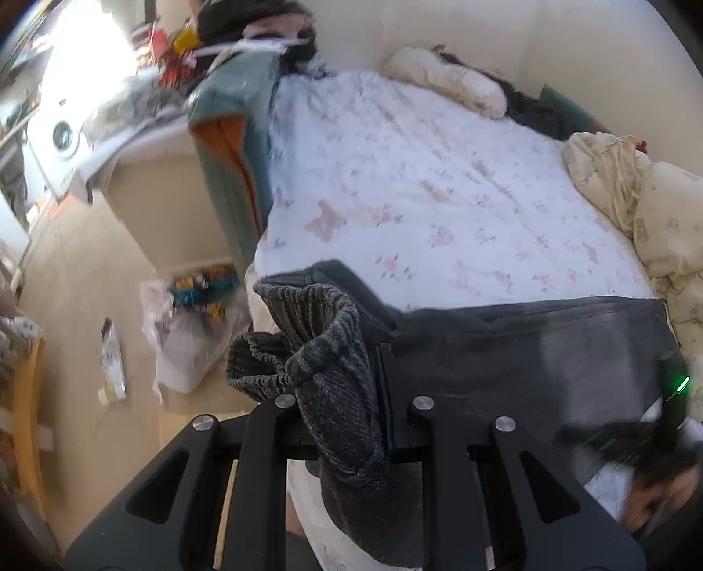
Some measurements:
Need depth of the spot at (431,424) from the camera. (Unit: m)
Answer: about 0.067 metres
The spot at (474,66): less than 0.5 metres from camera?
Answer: no
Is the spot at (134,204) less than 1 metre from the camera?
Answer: yes
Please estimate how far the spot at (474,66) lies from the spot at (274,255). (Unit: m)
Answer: about 1.695 metres
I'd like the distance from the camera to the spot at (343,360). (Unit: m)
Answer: about 0.085 metres
